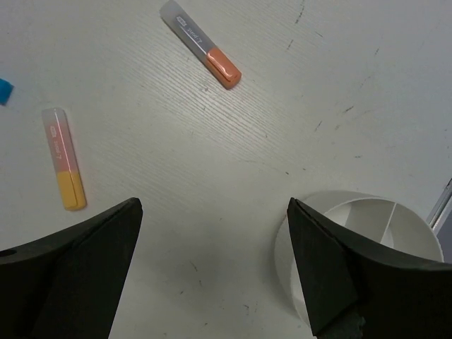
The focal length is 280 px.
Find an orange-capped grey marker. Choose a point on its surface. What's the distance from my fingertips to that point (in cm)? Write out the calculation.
Where the fingertips would meet: pixel (214, 204), depth ≈ 14.9 cm
Orange-capped grey marker: pixel (174, 17), depth ≈ 31.2 cm
Ahead = object depth − fingertip depth = 31.2 − 14.9 = 16.3 cm
Right of the fingertips ≈ -5.2 cm
Down from the fingertips ≈ -19.4 cm
Straight-line distance = √(ahead² + right² + down²) = √(16.3² + (-5.2)² + (-19.4)²) = 25.9 cm
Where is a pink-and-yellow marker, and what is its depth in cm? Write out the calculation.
Location: (54, 116)
Edges: (52, 108), (76, 209)
Apparent size = √((76 − 52)² + (209 − 108)²) = 104 px
Actual size ≈ 11.8 cm
Distance from the camera = focal length × actual size / apparent size = 280 × 11.8 / 104 = 31.8 cm
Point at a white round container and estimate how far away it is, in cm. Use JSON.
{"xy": [377, 218], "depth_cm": 26.5}
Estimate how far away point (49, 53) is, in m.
0.315
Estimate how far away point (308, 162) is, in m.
0.342
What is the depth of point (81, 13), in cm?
31.5
